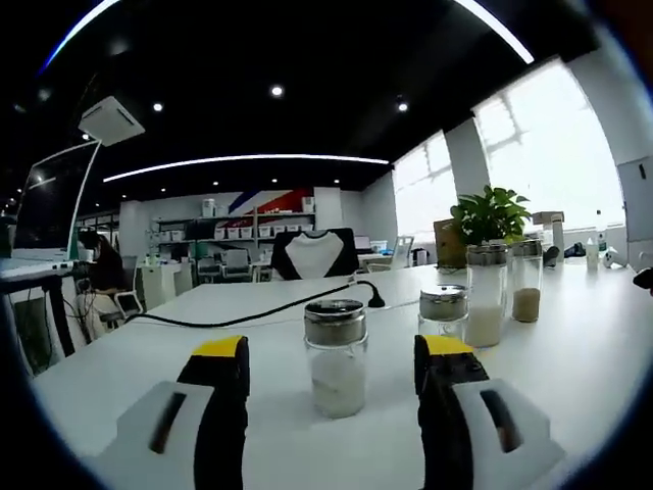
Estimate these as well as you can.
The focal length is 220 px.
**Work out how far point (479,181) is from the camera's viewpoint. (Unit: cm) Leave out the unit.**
219.3

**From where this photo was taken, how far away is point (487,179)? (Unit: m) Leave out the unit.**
2.060

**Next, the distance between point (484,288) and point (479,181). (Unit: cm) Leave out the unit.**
274.5

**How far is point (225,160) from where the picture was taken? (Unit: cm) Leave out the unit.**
392.5

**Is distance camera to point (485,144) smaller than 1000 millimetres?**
No

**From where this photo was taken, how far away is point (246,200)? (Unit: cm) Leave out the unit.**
490.6

